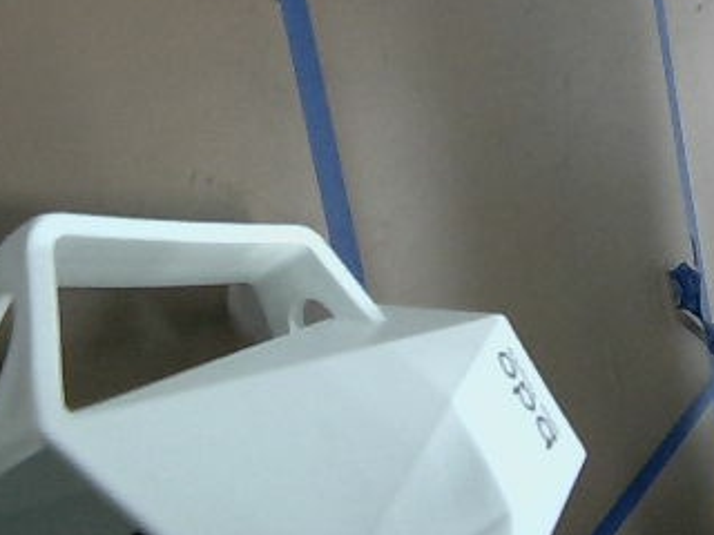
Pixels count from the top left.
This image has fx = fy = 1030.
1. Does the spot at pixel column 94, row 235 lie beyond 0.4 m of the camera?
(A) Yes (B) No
B
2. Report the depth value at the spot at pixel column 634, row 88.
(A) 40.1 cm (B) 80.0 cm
A
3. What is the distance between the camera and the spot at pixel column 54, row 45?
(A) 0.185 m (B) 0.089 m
A
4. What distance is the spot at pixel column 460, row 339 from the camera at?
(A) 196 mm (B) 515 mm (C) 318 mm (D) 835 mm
A
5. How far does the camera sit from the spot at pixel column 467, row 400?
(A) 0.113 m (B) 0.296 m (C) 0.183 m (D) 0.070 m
C
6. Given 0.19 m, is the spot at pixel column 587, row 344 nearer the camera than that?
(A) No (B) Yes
A
